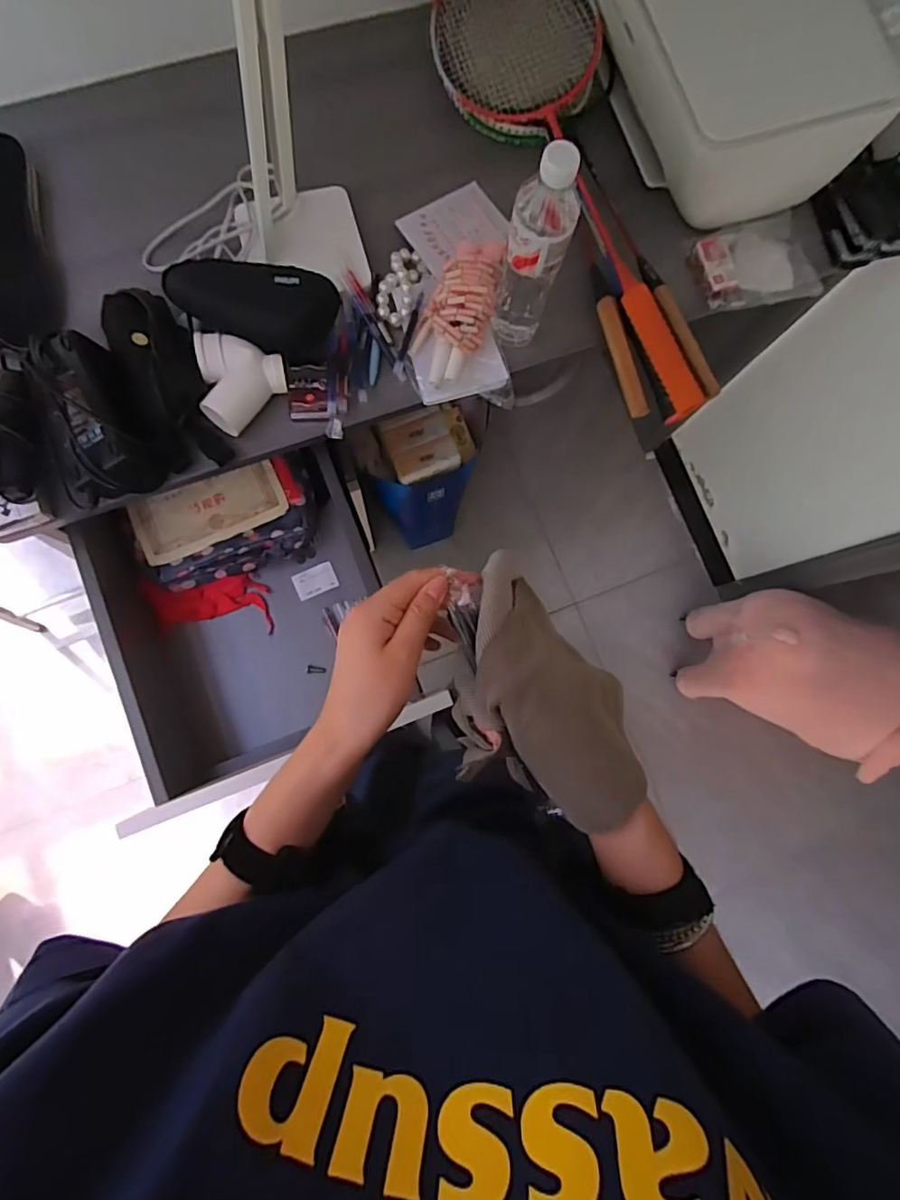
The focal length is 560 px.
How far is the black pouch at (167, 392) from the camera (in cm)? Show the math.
Opposite edges: (141, 289), (218, 465)
True size ≈ 21.2 cm
Size in pixels = √((218 − 141)² + (465 − 289)²) = 192 px
Distance from the camera = focal length × true size ÷ size in pixels = 560 × 21.2 ÷ 192 = 61.8 cm
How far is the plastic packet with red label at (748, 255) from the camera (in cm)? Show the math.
Opposite edges: (698, 283), (806, 254)
True size ≈ 14.5 cm
Size in pixels = √((806 − 698)² + (283 − 254)²) = 112 px
Distance from the camera = focal length × true size ÷ size in pixels = 560 × 14.5 ÷ 112 = 72.5 cm
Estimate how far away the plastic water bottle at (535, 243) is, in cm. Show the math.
Opposite edges: (569, 141), (502, 344)
True size ≈ 22.0 cm
Size in pixels = √((569 − 502)² + (344 − 141)²) = 214 px
Distance from the camera = focal length × true size ÷ size in pixels = 560 × 22.0 ÷ 214 = 57.6 cm
